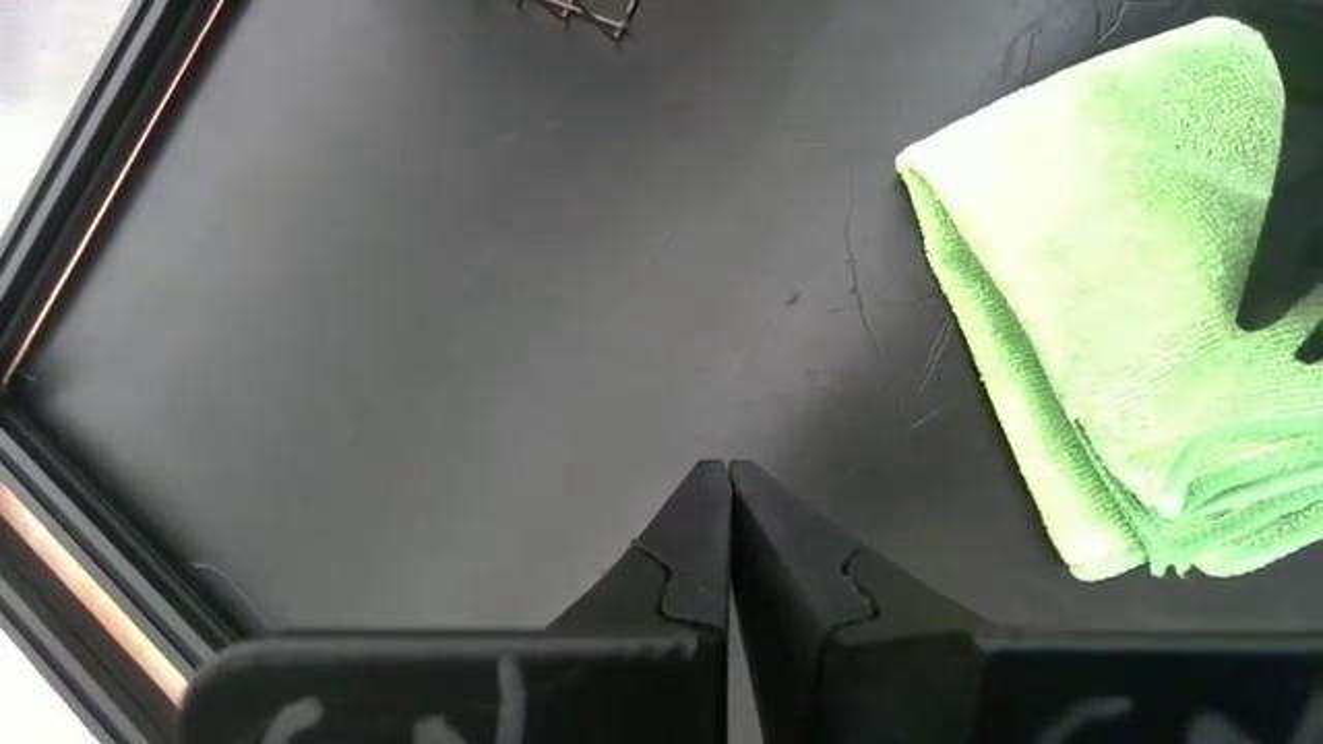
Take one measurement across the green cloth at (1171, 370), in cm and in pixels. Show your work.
Actual size ≈ 17.6 cm
Edges: (1071, 69), (1239, 573)
Apparent size = √((1239 - 1071)² + (573 - 69)²) = 531 px
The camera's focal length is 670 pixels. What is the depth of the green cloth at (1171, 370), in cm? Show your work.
Distance from the camera = focal length × actual size / apparent size = 670 × 17.6 / 531 = 22.2 cm
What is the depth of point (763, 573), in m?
0.080
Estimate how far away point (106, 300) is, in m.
0.333
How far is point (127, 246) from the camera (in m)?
0.331
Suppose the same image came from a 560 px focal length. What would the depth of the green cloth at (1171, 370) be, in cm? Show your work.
Distance from the camera = focal length × actual size / apparent size = 560 × 17.6 / 531 = 18.6 cm
